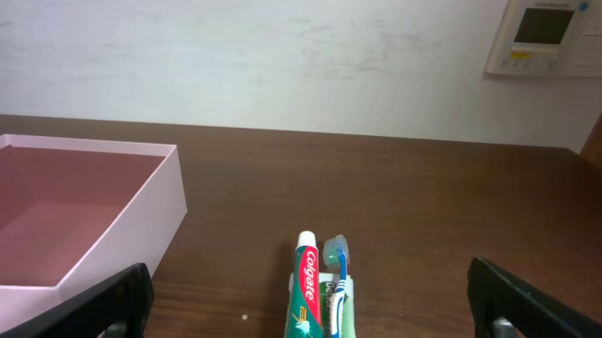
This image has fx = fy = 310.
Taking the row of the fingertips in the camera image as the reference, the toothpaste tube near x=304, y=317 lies below it.
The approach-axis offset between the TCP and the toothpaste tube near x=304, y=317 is 8 centimetres.
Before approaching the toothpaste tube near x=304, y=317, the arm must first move 0 centimetres right and 12 centimetres down.
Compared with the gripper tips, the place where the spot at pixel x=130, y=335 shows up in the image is lower.
